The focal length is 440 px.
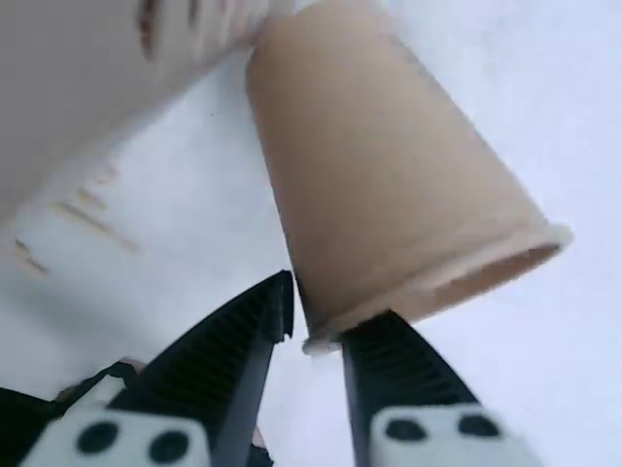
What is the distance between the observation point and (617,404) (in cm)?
24.7

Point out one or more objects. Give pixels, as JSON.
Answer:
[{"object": "tipped paper cup", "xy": [389, 186]}]

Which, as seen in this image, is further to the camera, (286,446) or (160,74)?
(286,446)

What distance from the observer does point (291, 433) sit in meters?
0.275

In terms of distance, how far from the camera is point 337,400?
0.259 m

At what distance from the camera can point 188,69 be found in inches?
6.81

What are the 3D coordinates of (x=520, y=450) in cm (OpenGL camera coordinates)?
(3.5, -3.7, -7.3)

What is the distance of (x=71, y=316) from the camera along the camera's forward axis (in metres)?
0.239

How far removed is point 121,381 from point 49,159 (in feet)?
0.407

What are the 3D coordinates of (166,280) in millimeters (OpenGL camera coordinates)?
(-70, -27, -224)

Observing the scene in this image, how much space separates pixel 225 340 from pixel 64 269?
15.9 cm

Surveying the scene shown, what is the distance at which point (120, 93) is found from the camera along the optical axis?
0.586 feet

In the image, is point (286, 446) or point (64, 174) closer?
point (64, 174)

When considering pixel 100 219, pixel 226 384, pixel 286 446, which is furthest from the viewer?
pixel 286 446

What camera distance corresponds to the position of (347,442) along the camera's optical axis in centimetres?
27.7

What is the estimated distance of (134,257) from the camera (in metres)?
0.218

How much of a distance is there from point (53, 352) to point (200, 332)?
19.6 cm

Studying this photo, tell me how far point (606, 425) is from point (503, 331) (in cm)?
10.1
